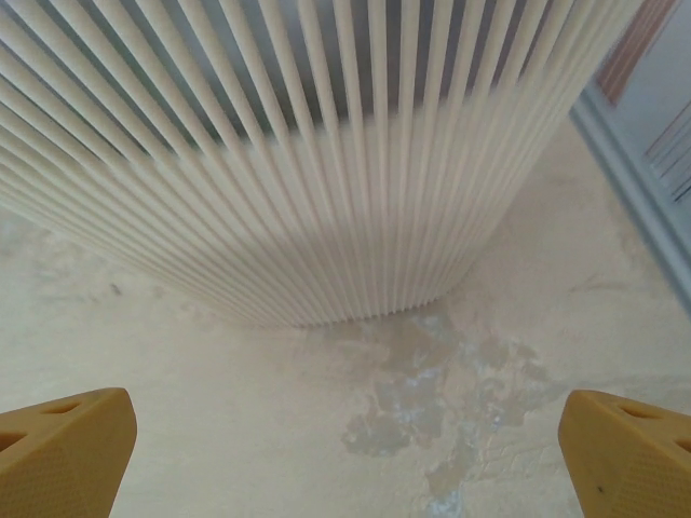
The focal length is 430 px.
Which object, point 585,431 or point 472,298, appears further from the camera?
point 472,298

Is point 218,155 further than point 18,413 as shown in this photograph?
Yes

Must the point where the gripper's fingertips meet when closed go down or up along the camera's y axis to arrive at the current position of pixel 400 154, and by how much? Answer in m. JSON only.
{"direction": "up", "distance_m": 0.064}

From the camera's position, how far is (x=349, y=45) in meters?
0.09

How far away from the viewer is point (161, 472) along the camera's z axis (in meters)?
0.25

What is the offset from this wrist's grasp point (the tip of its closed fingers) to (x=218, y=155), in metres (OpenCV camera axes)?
(-0.035, -0.062, 0.024)

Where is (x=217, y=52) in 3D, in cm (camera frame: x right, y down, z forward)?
(-2.6, -4.2, 8.7)

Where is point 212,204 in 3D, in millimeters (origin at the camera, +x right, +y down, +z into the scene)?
(-42, -17, 138)

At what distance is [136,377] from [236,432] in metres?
0.08

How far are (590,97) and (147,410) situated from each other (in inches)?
16.39

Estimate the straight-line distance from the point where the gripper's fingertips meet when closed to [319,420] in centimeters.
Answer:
17.6

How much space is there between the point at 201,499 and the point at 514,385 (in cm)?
19.6

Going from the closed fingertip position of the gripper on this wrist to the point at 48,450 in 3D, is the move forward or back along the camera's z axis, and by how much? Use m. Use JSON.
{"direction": "back", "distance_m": 0.024}

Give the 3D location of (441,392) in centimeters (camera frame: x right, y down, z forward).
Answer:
(5.9, 8.2, 25.5)

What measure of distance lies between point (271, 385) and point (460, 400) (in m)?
0.12

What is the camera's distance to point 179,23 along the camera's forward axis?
91 millimetres

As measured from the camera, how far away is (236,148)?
116mm

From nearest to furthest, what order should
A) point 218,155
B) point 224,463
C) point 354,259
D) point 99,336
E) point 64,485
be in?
point 64,485 → point 218,155 → point 354,259 → point 224,463 → point 99,336

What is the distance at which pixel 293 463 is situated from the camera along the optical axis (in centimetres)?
24.8

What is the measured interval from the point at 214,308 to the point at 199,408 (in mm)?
72

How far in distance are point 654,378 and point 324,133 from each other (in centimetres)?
25.0

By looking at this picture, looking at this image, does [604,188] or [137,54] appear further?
[604,188]

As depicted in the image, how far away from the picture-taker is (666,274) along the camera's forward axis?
27.1 centimetres

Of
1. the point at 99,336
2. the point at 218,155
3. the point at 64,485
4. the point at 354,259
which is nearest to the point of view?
the point at 64,485

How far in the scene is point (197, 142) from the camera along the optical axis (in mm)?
114

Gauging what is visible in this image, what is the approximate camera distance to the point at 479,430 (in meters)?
0.24

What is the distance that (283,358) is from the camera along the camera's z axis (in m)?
0.27
